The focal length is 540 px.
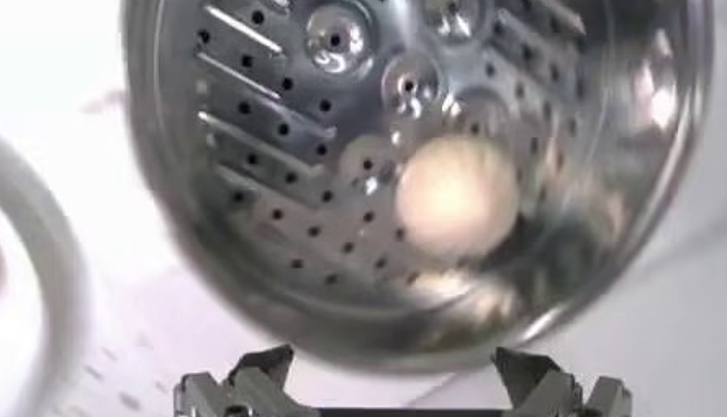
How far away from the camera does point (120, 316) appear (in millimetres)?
412

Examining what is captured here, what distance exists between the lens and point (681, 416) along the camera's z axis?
386mm

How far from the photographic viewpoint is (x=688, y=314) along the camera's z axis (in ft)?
1.411

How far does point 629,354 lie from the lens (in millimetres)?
435

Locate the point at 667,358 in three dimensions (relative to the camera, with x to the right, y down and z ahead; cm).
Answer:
(24.0, 11.9, 41.4)

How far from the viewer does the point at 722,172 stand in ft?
1.639

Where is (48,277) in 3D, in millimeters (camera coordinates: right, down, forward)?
(-231, 51, 391)

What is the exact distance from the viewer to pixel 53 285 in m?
0.393

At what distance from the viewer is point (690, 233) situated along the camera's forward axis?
48.3cm

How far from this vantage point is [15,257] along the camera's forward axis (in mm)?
381

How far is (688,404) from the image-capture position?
388mm

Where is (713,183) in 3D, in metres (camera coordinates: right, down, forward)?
(0.330, -0.023, 0.500)
